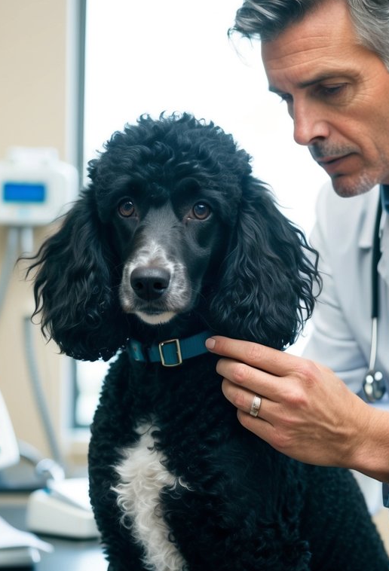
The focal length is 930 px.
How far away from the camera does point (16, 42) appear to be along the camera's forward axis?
269 cm

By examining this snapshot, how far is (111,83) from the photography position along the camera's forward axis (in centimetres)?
299

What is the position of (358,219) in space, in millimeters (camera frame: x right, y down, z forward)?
(261, -105, 1494)

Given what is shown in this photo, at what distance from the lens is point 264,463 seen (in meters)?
0.94

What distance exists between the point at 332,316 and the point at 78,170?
1.63 meters

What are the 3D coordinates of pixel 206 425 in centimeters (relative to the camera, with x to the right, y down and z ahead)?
(1, 14, 94)

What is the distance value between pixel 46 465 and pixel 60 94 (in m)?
1.21

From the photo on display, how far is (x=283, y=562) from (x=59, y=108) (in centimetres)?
202

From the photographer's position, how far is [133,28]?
9.79ft

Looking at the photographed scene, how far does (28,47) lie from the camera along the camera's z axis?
2.69 metres

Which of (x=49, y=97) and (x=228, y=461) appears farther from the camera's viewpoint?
(x=49, y=97)

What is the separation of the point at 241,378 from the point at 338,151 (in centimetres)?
46

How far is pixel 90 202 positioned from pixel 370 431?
41cm

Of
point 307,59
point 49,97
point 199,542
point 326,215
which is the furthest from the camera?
point 49,97

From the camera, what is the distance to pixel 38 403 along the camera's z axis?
2.68 meters

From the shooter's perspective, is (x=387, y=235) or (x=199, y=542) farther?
(x=387, y=235)

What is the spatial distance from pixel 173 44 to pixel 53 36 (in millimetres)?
443

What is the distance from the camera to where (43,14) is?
8.82ft

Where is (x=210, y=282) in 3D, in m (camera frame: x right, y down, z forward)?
(0.02, 0.00, 1.05)

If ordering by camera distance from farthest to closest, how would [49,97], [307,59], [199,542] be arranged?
[49,97]
[307,59]
[199,542]

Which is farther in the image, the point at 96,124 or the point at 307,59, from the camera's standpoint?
the point at 96,124

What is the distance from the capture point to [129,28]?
9.79ft

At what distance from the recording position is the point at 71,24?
9.25 feet
